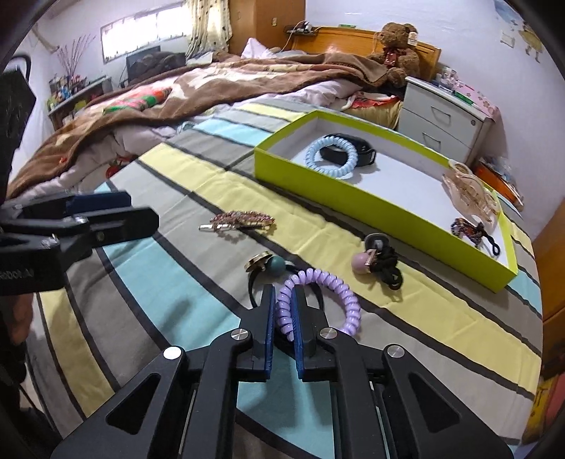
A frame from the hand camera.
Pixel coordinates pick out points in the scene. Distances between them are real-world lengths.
straight-line distance point column 311, row 184 to point column 367, row 143	116 millimeters.
line length point column 150, row 265 to point column 423, row 277	214 millimeters.
distance from camera to point column 150, row 265	146 millimeters.
point column 423, row 277 camera distance	143 millimeters.
point column 239, row 155 ↔ point column 384, row 333 distance	229 millimeters.
depth to point column 367, row 143	229 millimeters.
point column 311, row 184 distance from lens	176 millimeters.
